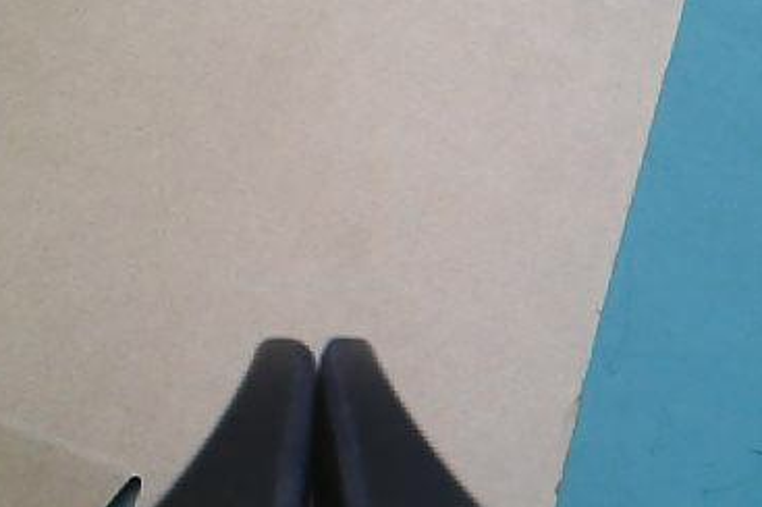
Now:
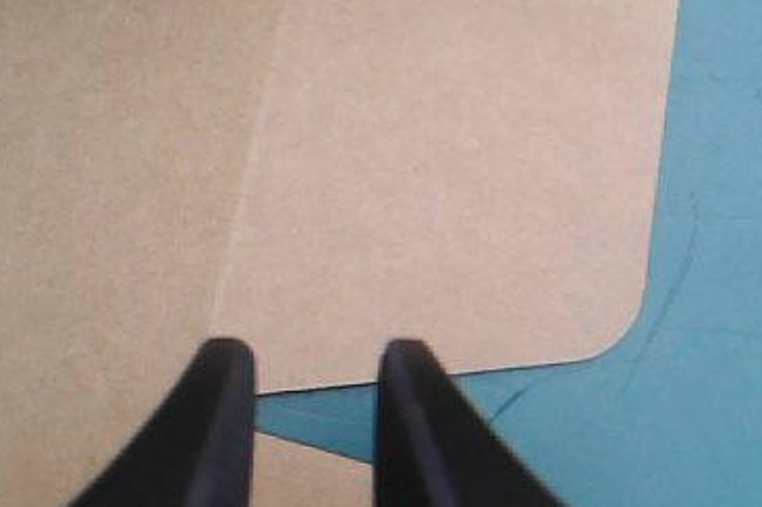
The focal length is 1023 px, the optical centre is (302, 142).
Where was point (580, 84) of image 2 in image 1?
[448, 347]
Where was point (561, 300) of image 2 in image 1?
out of view
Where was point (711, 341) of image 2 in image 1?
out of view
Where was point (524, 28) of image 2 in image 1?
[400, 291]
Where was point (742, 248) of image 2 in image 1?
out of view
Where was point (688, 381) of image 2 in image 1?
out of view
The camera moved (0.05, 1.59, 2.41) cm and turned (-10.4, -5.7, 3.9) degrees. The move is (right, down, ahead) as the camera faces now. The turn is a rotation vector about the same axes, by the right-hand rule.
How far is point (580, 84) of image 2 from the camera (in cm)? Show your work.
Same point in image 1: (448, 347)
Lens distortion: small
Corrected for the turn = (448, 347) rotated by (10.4, 5.7, -3.9) degrees = (558, 147)
Disparity in y = 147 - 84 = 63 px
Pixels from centre = 147 - 142 = 5 px
Depth = (focal length * move down - pixels from centre * move ahead) / disparity = (1023 * 1.59 - 5 * 2.41) / 63 = (1626.57 - 12.05) / 63 = 1614.52 / 63 = 25.6 cm
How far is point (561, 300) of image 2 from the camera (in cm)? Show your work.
Same point in image 1: out of view, so can't triangulate
Depth by eye ~ 24.3 cm
